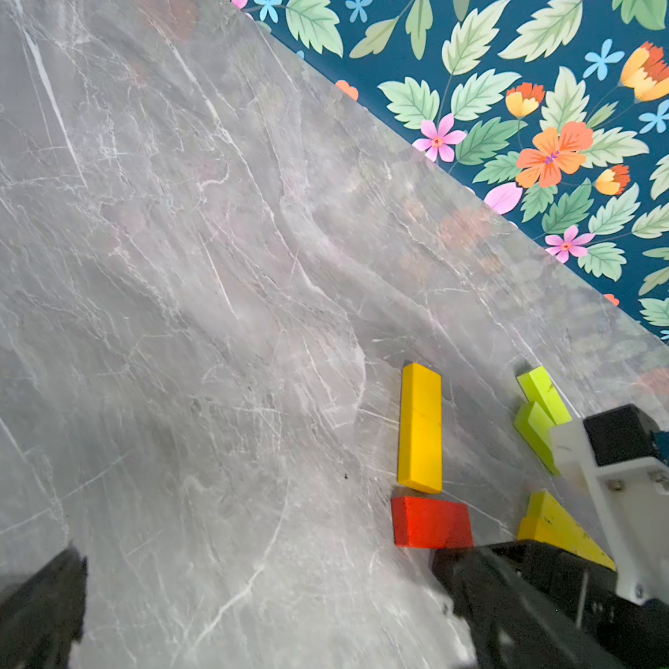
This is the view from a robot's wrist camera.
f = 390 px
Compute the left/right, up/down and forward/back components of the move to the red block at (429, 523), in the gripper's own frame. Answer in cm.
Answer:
right: 10.0 centimeters; down: 13.0 centimeters; forward: 12.3 centimeters
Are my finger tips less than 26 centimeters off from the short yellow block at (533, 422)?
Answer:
no
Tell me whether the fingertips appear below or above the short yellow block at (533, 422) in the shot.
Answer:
below
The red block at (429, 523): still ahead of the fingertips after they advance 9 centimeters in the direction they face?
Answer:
yes
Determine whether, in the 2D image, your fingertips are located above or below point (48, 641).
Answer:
above
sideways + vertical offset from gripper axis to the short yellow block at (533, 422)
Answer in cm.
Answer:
right: 22.9 centimeters; down: 12.7 centimeters
